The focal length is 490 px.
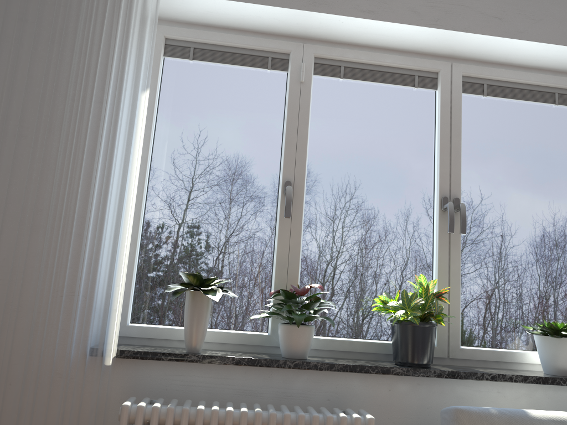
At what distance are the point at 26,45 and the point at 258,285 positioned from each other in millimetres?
1366

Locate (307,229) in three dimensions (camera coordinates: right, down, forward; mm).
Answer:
(110, 39, 2286)

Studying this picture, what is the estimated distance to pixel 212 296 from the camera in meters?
1.85

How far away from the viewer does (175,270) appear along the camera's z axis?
219cm

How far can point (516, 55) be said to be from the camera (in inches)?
95.7

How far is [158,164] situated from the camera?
2.26m

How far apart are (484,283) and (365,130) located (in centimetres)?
93

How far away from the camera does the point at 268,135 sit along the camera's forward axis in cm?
234

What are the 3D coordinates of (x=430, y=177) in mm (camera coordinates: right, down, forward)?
(719, -214, 2402)

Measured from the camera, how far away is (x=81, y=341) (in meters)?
1.78

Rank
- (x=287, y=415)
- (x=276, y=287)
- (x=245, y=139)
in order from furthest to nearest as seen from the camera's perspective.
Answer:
(x=245, y=139)
(x=276, y=287)
(x=287, y=415)

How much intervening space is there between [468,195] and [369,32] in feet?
3.02

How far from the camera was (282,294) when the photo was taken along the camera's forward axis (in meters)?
2.02

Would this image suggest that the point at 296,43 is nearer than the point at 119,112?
No

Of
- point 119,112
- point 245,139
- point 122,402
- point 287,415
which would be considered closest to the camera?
point 287,415

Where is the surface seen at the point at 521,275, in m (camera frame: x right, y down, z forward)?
(1.15, 0.26, 2.37)

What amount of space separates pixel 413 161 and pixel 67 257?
1.61 m

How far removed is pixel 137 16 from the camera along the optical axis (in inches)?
78.9

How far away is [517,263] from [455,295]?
0.38 m

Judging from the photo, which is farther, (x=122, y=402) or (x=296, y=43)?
(x=296, y=43)

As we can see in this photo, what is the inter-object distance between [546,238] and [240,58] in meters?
1.74

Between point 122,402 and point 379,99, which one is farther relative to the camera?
point 379,99

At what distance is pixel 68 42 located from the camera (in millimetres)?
1962
